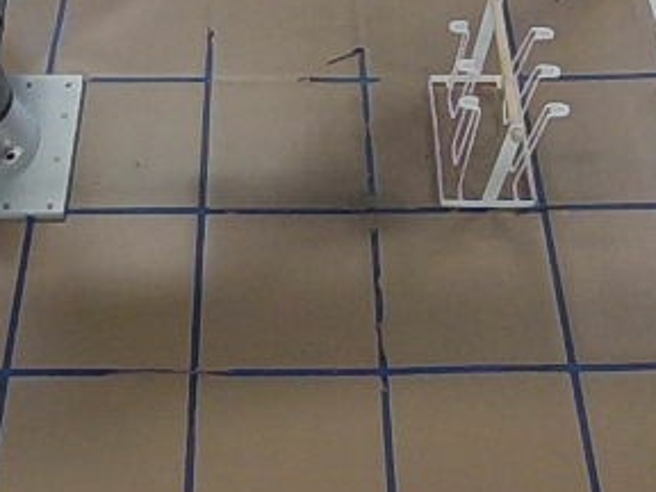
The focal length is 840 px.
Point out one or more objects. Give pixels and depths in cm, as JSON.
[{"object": "white wire cup rack", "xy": [486, 137], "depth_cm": 122.8}]
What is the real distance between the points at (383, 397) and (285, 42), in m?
0.607
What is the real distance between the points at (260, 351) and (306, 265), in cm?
14.1
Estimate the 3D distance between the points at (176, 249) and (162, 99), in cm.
26.8
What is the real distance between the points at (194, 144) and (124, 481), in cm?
49.7
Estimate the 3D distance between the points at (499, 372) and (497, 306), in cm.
9.5
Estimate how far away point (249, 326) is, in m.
1.092
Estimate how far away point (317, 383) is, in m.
1.055
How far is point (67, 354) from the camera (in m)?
1.077
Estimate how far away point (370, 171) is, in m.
1.210
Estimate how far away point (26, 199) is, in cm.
117.6
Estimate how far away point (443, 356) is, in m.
1.067
